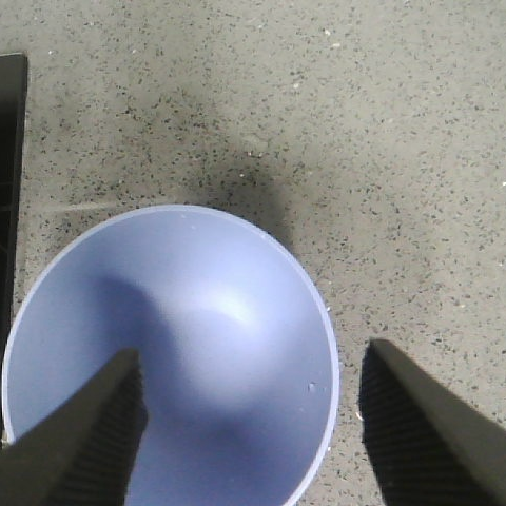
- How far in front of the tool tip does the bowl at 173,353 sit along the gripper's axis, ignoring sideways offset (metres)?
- 0.15 m
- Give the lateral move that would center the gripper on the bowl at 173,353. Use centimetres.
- left by 4 cm
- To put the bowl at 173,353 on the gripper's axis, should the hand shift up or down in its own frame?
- down
